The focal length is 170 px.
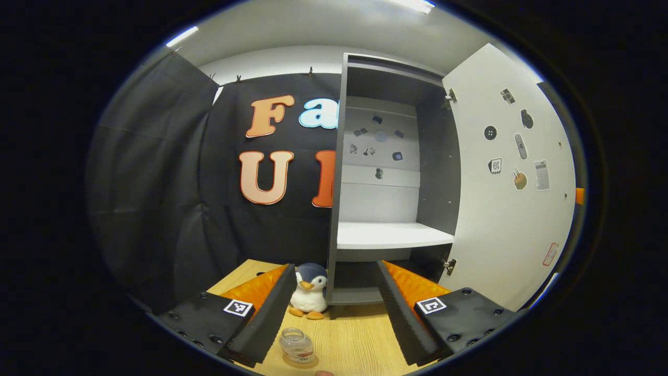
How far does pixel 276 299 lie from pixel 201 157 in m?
1.098

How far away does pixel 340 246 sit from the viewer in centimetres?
35.7

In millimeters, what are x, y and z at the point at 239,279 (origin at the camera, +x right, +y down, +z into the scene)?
(-426, 463, 576)

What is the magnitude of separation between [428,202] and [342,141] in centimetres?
44.4

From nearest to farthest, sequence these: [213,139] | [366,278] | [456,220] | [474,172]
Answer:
[474,172] → [456,220] → [366,278] → [213,139]

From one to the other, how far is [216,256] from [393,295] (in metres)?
1.108

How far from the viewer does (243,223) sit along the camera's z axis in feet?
2.688

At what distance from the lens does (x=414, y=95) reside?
533mm

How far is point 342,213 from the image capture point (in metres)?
0.654

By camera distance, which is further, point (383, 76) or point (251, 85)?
point (251, 85)

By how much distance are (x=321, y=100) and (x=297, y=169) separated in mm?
480

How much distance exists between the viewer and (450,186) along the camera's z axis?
43.8 centimetres

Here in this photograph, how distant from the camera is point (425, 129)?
589mm

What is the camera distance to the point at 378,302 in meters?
0.352

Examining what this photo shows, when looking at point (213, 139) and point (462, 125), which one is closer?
point (462, 125)

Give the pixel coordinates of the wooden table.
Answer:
[359, 339]

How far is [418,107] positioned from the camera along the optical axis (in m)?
0.620

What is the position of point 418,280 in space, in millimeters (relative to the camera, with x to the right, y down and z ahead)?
(66, 78, 98)

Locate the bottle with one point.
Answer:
[296,344]

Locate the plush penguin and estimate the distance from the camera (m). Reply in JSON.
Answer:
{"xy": [309, 292], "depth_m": 0.422}

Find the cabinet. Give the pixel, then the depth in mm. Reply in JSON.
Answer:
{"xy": [389, 198], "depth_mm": 651}
